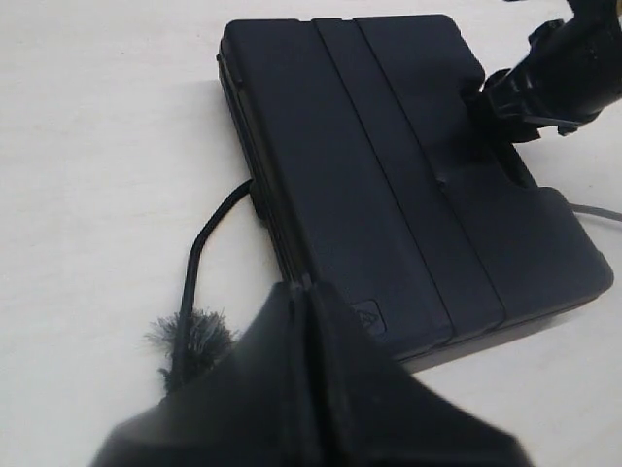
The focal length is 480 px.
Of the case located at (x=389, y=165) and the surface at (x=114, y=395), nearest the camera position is the surface at (x=114, y=395).
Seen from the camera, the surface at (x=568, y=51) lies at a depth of 28.6 centimeters.
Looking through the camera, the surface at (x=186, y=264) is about 33.0 centimeters away.
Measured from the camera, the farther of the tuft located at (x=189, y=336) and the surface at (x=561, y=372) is the surface at (x=561, y=372).
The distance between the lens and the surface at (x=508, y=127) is 34.8 centimeters.
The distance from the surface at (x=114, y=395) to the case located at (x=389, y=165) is 22.1 centimeters.
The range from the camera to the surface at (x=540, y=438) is 31.6 centimeters.
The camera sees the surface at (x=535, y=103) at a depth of 31.3 centimeters.
